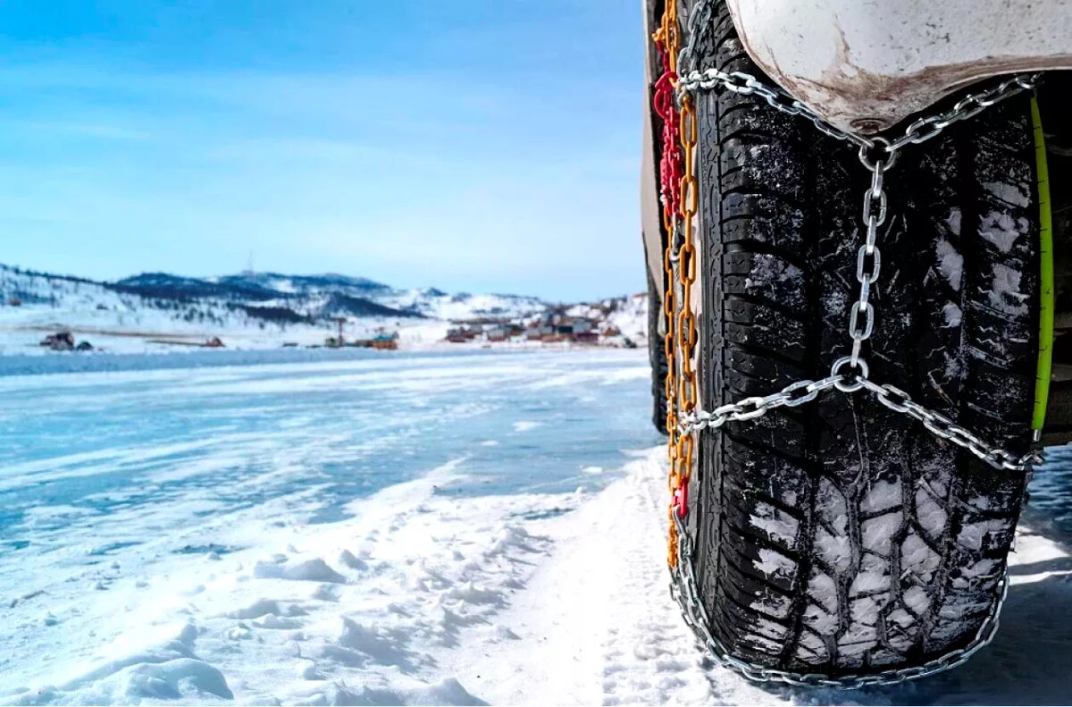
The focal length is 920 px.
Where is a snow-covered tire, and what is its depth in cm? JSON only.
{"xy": [841, 464], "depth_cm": 68.8}
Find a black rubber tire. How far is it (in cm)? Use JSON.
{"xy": [656, 357], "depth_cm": 184.2}
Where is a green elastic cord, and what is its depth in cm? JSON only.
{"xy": [1044, 273], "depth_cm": 68.5}
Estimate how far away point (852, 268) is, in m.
0.673
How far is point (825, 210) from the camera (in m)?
0.674
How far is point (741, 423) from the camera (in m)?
0.707
